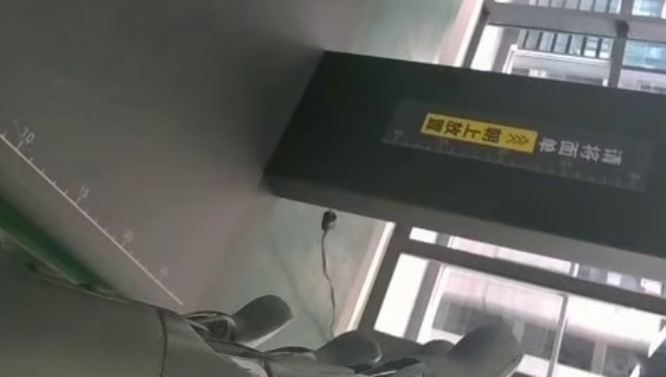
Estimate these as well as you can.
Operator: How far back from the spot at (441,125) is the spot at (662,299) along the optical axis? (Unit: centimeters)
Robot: It's 235.4 centimetres deeper.
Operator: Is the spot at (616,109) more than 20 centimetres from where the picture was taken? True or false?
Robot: True.
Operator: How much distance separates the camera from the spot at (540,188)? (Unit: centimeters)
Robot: Maybe 44.2 centimetres.
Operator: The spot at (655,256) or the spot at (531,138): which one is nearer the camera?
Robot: The spot at (655,256) is closer to the camera.
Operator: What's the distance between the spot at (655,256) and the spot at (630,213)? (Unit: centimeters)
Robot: I'd say 3.5 centimetres.
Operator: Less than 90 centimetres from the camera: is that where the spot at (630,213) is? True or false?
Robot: True.
